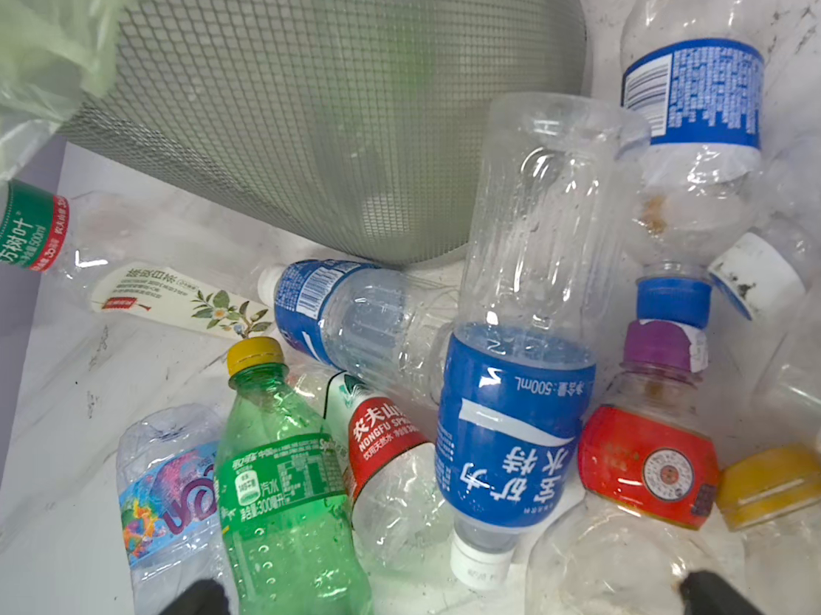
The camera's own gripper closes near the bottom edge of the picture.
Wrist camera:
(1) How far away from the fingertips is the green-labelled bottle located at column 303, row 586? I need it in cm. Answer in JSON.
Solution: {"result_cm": 15.0}
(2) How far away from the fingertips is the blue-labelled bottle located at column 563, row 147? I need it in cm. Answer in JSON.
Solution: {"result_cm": 15.0}
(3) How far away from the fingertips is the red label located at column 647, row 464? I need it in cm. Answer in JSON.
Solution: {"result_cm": 12.0}
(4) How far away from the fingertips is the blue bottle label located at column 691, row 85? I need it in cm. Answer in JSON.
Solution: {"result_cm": 20.7}
